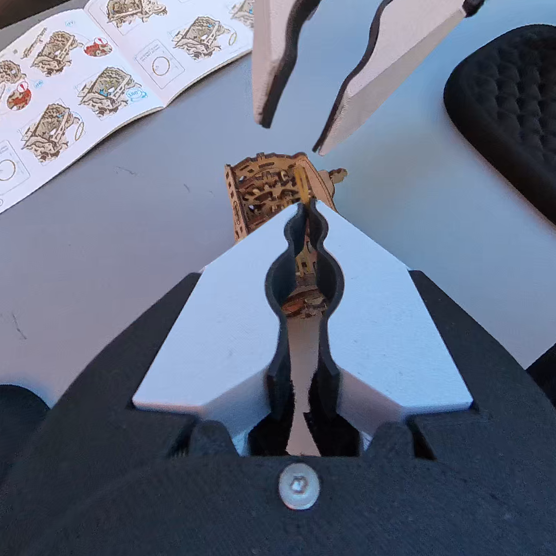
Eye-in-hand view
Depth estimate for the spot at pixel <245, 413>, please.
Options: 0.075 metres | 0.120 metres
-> 0.075 metres
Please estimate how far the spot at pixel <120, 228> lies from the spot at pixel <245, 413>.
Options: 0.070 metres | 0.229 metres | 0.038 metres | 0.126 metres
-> 0.229 metres
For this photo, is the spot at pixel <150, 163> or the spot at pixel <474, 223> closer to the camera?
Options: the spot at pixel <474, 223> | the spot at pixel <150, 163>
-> the spot at pixel <474, 223>
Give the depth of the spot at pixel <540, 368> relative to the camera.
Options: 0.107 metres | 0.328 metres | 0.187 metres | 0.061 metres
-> 0.328 metres
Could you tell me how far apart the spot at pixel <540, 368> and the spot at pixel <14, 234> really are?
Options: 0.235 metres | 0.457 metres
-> 0.457 metres
